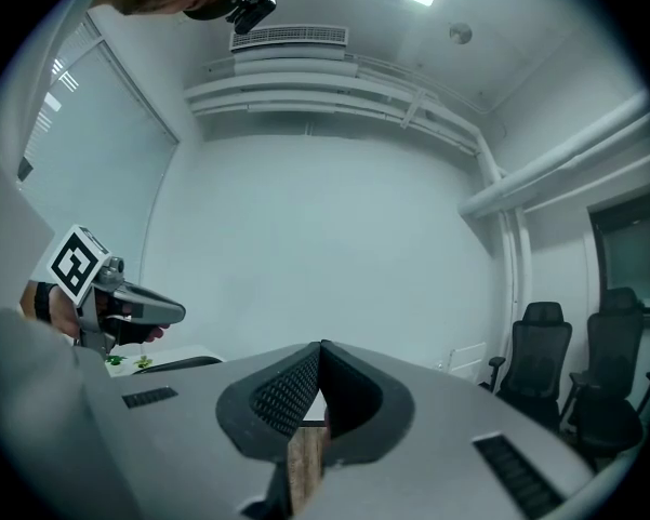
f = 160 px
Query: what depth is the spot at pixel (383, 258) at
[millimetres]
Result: about 1288 millimetres
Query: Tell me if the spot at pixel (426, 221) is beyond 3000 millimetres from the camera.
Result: no
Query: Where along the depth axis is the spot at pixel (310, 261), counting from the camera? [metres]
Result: about 1.233 metres
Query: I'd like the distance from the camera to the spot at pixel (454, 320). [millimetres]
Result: about 1280 millimetres
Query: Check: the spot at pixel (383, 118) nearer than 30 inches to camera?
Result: no
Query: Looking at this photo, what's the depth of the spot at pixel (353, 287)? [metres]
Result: about 1.234 metres
